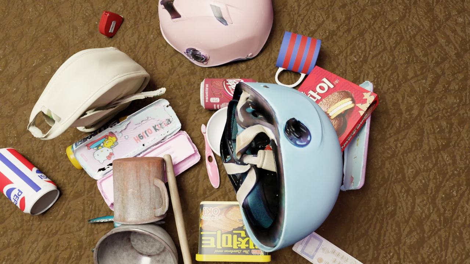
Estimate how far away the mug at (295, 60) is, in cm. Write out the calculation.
Edge pixels: (303, 35), (288, 87)
True size ≈ 11.4 cm
Size in the image = sqrt((303 - 288)^2 + (87 - 35)^2) = 54 px
Focal length ≈ 340 px
Depth = focal length * true size / size in the image = 340 * 11.4 / 54 = 71.8 cm
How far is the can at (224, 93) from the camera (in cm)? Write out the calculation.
Edge pixels: (201, 82), (255, 81)
True size ≈ 11.1 cm
Size in the image = sqrt((255 - 201)^2 + (82 - 81)^2) = 54 px
Depth = focal length * true size / size in the image = 340 * 11.1 / 54 = 69.9 cm
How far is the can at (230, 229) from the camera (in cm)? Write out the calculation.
Edge pixels: (195, 255), (270, 255)
True size ≈ 13.8 cm
Size in the image = 270 - 195 = 75 px
Depth = focal length * true size / size in the image = 340 * 13.8 / 75 = 62.6 cm
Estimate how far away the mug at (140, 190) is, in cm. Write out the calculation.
Edge pixels: (140, 157), (140, 224)
True size ≈ 11.5 cm
Size in the image = 224 - 157 = 67 px
Depth = focal length * true size / size in the image = 340 * 11.5 / 67 = 58.4 cm
